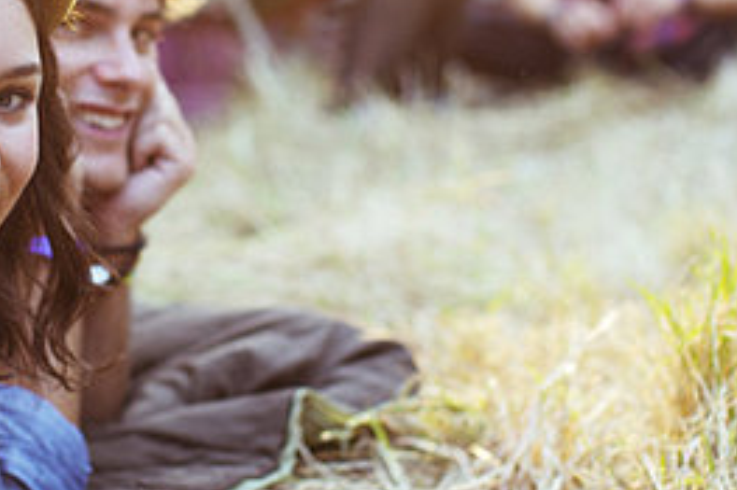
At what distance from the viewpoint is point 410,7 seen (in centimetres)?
460

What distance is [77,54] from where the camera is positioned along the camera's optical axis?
1.89 m

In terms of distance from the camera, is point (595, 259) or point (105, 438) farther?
point (595, 259)

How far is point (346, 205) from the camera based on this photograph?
137 inches

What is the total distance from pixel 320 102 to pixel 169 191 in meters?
2.52

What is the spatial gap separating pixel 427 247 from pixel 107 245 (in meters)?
1.14

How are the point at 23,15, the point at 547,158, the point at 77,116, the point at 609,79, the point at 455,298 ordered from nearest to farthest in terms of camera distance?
the point at 23,15 → the point at 77,116 → the point at 455,298 → the point at 547,158 → the point at 609,79

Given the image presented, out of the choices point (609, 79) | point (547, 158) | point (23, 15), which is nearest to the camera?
point (23, 15)

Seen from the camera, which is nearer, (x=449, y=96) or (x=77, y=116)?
(x=77, y=116)

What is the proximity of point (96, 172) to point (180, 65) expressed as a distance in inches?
102

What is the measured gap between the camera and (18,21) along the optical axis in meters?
1.34

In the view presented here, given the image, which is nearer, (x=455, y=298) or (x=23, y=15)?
(x=23, y=15)

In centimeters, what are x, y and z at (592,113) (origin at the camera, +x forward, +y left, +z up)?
(443, -70, 42)

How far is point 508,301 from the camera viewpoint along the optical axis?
8.89 ft

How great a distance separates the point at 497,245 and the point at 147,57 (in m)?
1.25

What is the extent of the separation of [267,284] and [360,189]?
71 cm

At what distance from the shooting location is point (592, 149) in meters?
3.96

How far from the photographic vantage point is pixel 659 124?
4.18m

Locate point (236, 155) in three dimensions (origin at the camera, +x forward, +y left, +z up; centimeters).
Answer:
(390, 37, 25)

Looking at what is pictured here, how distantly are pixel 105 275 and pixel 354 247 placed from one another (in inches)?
46.0

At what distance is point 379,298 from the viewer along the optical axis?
2845mm

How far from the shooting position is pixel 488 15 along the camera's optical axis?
5020 mm

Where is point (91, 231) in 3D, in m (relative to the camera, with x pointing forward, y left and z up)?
(1.67, 0.34, 0.02)
